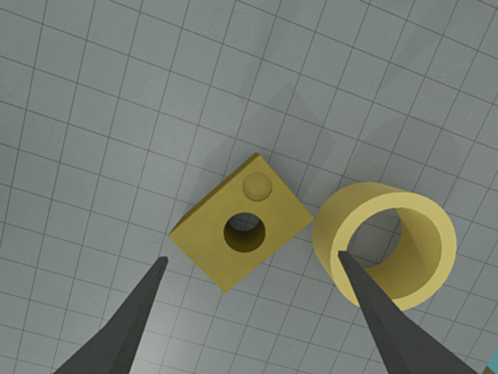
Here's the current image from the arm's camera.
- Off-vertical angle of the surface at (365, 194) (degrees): 0 degrees
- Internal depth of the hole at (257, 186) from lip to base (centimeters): 0.3cm
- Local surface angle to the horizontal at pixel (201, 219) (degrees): 0 degrees
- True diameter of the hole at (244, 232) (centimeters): 3.2cm
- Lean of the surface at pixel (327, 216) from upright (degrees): 0 degrees
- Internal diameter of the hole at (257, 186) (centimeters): 2.2cm
